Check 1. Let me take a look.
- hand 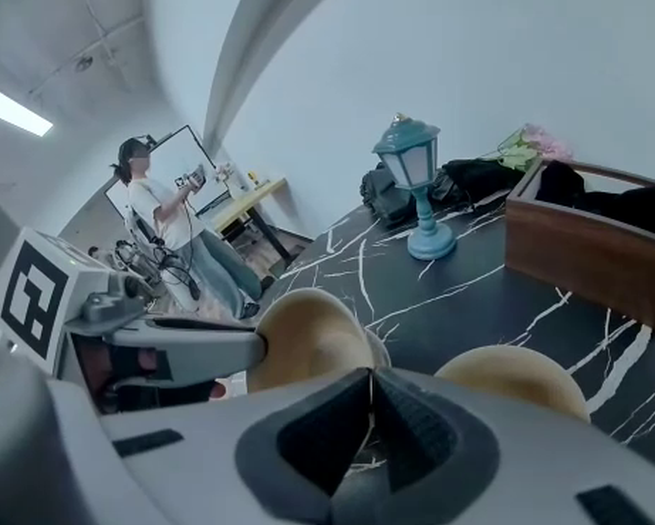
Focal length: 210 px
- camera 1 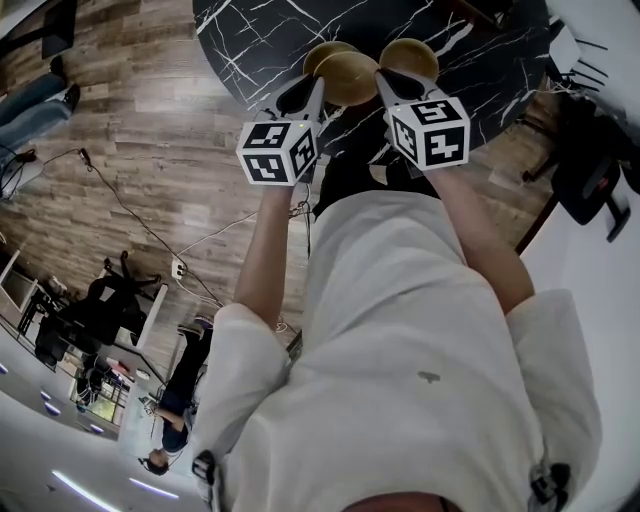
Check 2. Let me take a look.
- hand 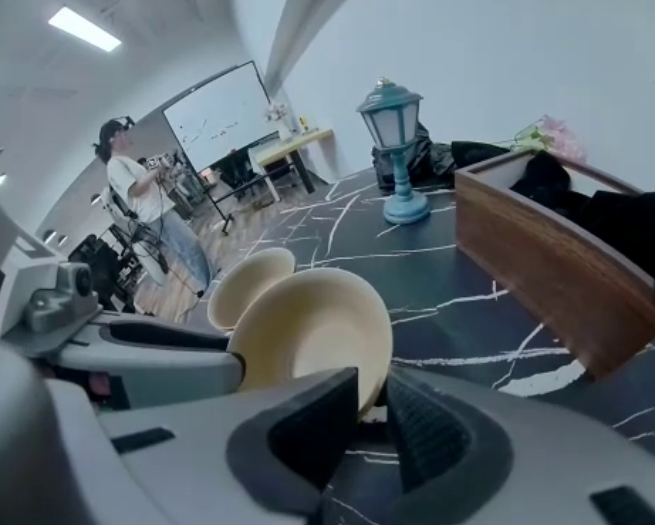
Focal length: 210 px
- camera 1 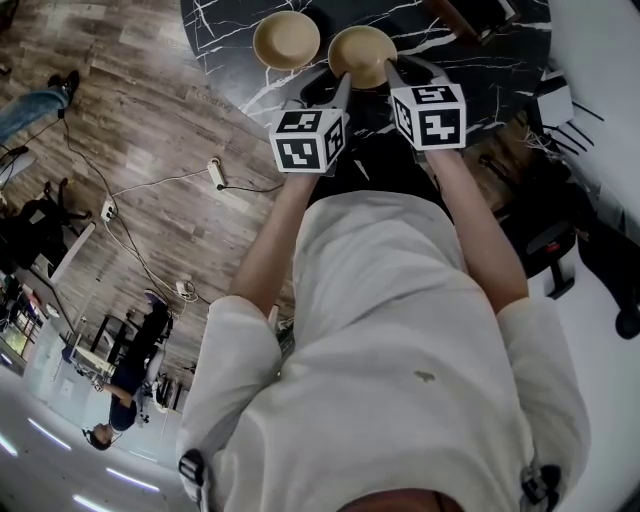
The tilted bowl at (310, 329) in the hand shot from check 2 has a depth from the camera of 16.4 cm.
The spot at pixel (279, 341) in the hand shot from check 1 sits 16.2 cm from the camera.
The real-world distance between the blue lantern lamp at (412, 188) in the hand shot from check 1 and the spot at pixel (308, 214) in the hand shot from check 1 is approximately 143.2 cm.
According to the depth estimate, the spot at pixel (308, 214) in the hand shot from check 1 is 161.6 cm from the camera.
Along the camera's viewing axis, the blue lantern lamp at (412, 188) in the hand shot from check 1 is 23.2 cm out.
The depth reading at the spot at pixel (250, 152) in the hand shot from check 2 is 256.5 cm.
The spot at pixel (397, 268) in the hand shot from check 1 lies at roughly 30.4 cm from the camera.
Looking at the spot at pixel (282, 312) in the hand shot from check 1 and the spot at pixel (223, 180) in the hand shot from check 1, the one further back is the spot at pixel (223, 180) in the hand shot from check 1.
